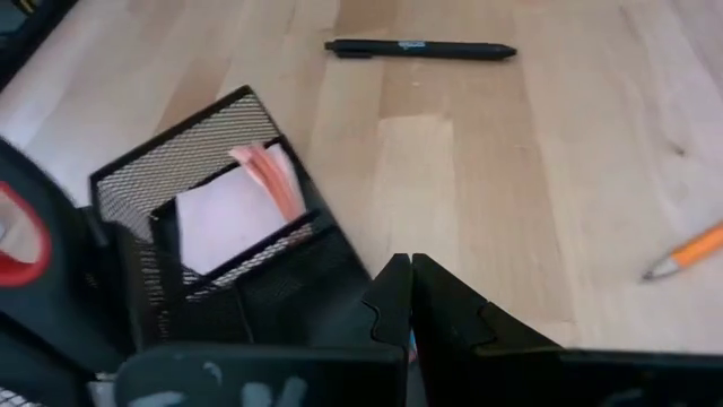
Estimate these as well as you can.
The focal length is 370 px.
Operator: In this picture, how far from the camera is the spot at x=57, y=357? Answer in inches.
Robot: about 3.7 inches
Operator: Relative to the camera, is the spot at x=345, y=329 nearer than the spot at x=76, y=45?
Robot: yes
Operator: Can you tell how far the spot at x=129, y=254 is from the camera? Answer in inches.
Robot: about 4.1 inches
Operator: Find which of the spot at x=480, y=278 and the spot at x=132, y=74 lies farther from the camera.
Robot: the spot at x=132, y=74
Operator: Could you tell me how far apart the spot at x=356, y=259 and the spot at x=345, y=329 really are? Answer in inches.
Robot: about 5.0 inches
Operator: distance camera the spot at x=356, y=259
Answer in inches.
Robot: about 7.4 inches
